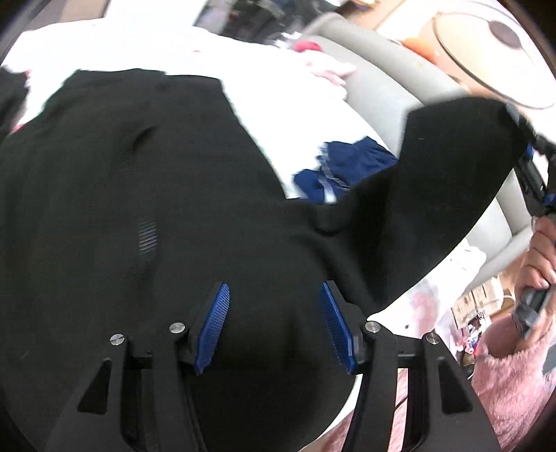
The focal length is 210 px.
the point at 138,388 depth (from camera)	4.9 cm.
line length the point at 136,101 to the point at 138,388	35.7 cm.
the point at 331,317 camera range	9.5 cm.
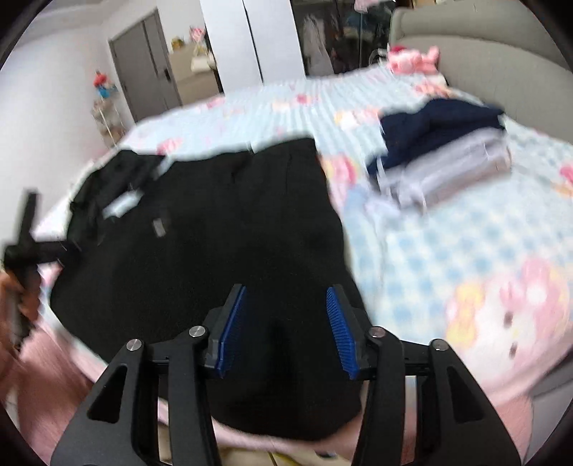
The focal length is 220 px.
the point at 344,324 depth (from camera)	9.1 cm.
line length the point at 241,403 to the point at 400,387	13.1 cm.
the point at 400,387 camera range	4.9 cm.
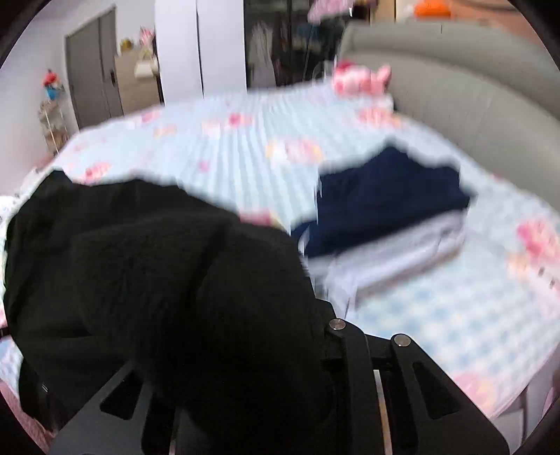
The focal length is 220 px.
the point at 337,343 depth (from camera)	6.7 cm.
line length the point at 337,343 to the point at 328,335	0.5 cm.
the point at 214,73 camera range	142.0 cm.
